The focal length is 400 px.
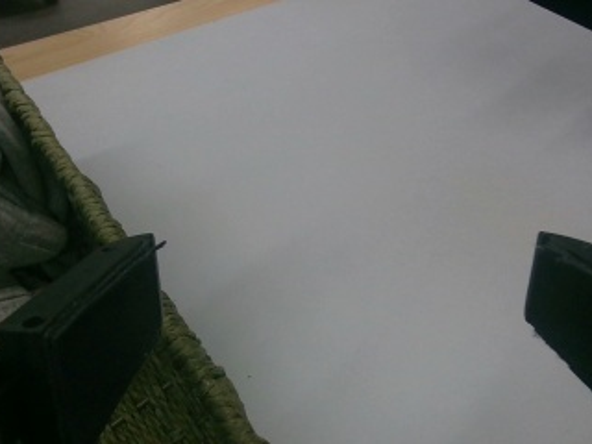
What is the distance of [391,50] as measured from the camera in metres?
0.43

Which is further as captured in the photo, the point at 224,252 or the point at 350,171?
the point at 350,171

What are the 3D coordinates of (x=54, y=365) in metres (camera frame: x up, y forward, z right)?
(-0.021, 0.058, -0.034)

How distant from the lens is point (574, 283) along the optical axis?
0.07m

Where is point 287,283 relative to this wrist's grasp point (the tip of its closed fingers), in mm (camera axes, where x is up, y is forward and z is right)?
(-32, 144, -18)

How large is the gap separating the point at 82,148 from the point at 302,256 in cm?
19.2

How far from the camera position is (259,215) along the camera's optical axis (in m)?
0.29

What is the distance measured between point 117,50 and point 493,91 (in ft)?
1.28

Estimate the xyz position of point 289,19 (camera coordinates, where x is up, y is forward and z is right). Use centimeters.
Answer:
(22.8, 45.2, -0.7)

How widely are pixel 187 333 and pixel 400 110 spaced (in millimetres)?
315

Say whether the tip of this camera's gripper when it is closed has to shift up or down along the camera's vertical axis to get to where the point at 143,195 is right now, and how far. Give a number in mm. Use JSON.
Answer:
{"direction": "up", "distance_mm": 27}

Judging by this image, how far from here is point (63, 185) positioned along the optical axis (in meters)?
0.14

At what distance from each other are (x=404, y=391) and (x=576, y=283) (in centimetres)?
17.1

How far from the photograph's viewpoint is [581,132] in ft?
1.22

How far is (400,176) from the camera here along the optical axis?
320 mm

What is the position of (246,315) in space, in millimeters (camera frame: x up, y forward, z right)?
(-56, 242, -29)

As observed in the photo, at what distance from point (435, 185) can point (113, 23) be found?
395 mm

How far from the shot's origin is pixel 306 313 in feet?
0.81

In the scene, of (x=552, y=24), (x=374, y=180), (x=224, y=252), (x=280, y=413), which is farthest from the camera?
(x=552, y=24)

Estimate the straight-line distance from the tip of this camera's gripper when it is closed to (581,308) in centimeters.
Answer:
5.8

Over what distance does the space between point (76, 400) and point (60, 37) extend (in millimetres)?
481

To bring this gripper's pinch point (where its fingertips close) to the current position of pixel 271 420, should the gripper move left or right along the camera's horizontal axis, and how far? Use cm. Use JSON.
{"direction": "left", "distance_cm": 2.6}

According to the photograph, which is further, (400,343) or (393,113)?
(393,113)

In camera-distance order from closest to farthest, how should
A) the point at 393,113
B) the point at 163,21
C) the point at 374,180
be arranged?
the point at 374,180, the point at 393,113, the point at 163,21

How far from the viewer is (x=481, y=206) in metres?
0.31

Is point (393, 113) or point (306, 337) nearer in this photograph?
point (306, 337)

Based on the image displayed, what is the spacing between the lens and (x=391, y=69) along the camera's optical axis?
409 mm
